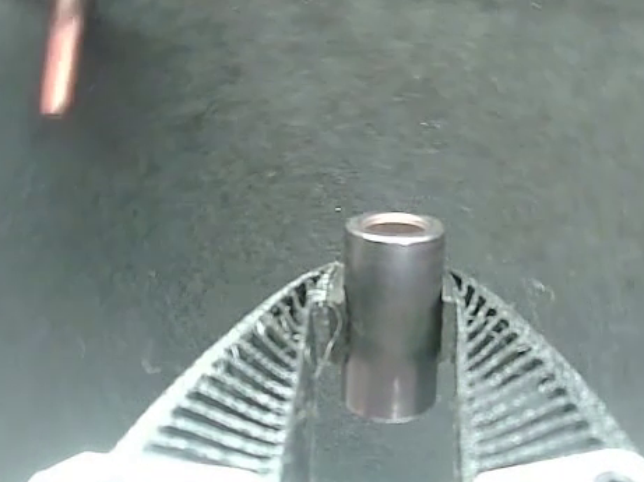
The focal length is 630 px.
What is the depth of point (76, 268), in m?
0.234
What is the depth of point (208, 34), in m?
0.255
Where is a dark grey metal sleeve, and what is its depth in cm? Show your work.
Pixel: (396, 281)
Edges: (394, 213), (394, 421)
Apparent span = 421 - 213 = 208 px
True span ≈ 3.9 cm
Distance from the camera = focal length · true span / apparent span = 630 · 3.9 / 208 = 11.8 cm
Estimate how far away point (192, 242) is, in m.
0.233
